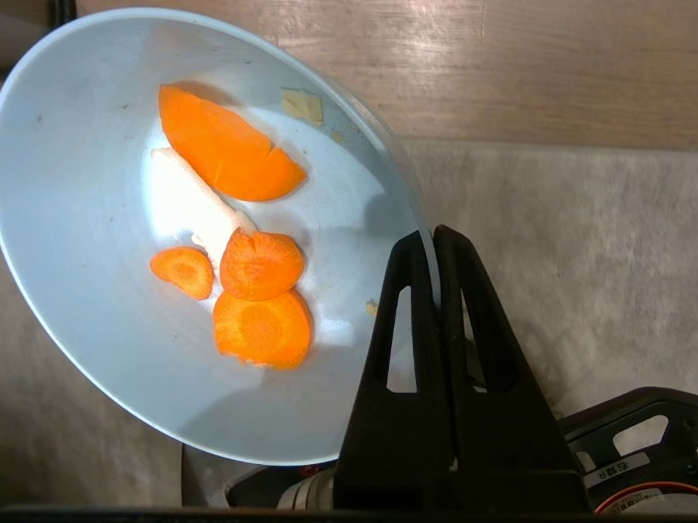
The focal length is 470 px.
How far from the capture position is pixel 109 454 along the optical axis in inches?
38.59

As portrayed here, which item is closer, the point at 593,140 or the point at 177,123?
the point at 177,123

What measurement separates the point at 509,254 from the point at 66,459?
961mm

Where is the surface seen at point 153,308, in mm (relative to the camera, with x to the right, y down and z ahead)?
(-63, 15, 159)

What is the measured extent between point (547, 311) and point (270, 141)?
2.431 feet

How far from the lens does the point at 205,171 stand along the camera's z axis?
141 millimetres

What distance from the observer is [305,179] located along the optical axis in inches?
5.57

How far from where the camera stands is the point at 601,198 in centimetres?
70.9

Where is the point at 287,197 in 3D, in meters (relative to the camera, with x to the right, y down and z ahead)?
(-0.018, -0.020, 0.146)

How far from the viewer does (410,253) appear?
0.112 metres

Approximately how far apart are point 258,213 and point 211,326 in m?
0.044

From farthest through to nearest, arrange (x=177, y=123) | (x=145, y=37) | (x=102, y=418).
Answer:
(x=102, y=418) > (x=177, y=123) > (x=145, y=37)

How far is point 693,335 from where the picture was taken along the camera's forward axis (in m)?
0.747

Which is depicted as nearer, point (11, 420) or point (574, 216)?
point (574, 216)

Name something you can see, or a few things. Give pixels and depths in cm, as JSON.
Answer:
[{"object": "dish", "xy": [100, 240], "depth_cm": 15.1}, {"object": "scraps", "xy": [246, 283], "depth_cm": 14.7}]

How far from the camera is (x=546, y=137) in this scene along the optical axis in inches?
27.52

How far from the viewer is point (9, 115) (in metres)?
0.119

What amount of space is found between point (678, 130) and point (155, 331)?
0.793 meters
